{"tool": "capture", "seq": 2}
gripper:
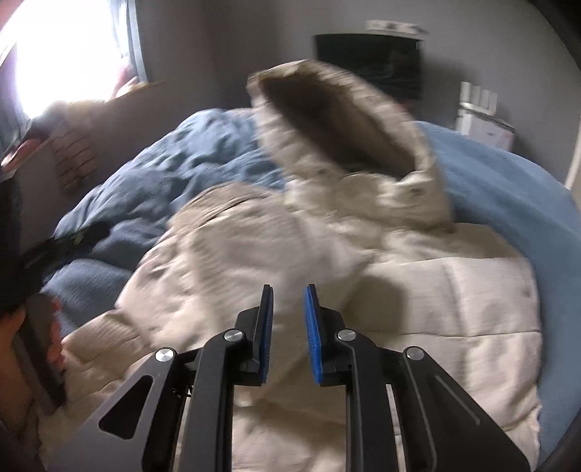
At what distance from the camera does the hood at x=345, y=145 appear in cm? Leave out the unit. 32.2
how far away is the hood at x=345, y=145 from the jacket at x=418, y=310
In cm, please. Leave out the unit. 25.4
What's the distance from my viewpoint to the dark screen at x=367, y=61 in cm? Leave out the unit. 105.7
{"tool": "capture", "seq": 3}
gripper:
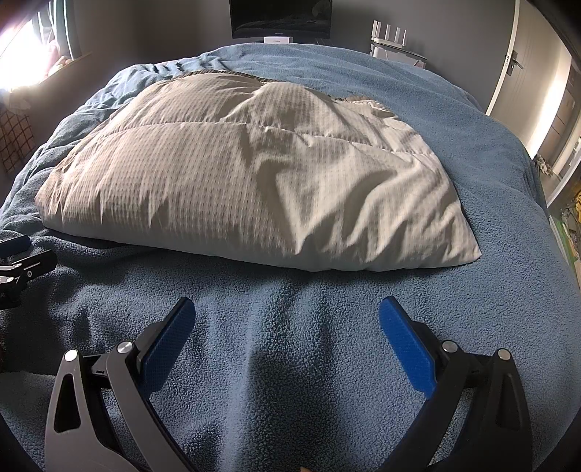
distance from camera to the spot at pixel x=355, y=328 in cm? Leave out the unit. 14.8
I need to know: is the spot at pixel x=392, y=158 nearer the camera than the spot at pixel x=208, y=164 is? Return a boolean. false
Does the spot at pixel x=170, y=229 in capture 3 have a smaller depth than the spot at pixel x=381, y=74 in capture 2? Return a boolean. true
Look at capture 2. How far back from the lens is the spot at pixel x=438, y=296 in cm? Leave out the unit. 19.0
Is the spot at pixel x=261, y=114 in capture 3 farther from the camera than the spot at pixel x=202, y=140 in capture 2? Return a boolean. false
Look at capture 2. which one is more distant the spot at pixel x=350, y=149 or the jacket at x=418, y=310 spot at pixel x=350, y=149
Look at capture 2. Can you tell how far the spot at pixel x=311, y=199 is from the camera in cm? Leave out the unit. 32.7
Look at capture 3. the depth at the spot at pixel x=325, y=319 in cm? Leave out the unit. 15.3
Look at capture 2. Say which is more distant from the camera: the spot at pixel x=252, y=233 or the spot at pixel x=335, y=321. spot at pixel x=252, y=233
